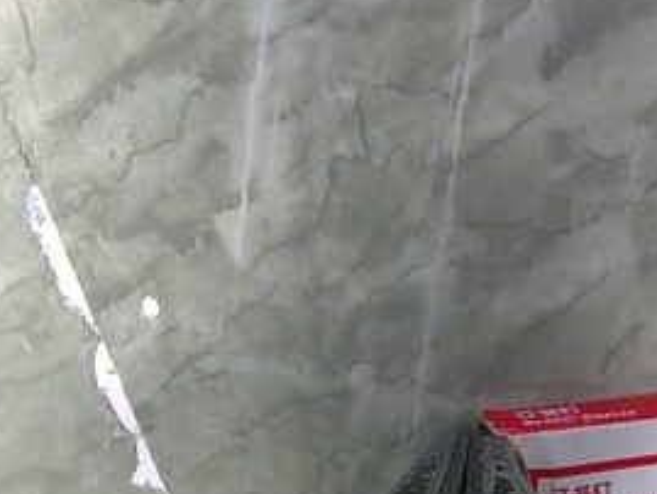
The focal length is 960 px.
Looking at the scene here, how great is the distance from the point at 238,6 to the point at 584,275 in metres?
0.064

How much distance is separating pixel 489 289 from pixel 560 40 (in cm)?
3.8

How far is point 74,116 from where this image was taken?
5.19 inches

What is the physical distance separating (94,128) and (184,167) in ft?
0.039

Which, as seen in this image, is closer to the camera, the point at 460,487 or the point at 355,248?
the point at 460,487

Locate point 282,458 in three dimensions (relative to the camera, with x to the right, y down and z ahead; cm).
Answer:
(-0.7, 3.2, 14.5)

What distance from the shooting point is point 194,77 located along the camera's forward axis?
5.23 inches

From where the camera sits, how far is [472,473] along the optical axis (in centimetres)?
12.4

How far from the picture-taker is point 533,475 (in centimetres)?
14.2

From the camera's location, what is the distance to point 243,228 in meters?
0.138

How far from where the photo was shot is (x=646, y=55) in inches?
5.56

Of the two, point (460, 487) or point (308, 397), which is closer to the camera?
point (460, 487)

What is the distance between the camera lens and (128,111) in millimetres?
133

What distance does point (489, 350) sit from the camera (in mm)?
147

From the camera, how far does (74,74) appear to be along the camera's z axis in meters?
0.131

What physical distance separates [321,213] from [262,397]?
0.093 ft

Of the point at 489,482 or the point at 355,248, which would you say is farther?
the point at 355,248

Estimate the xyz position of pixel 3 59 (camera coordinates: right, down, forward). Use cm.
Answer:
(-3.9, -2.3, 12.9)

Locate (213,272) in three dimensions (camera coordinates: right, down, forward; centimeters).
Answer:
(-1.5, 0.4, 13.8)

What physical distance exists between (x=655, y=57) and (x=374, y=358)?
62 millimetres

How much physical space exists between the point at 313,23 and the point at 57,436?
0.067 metres
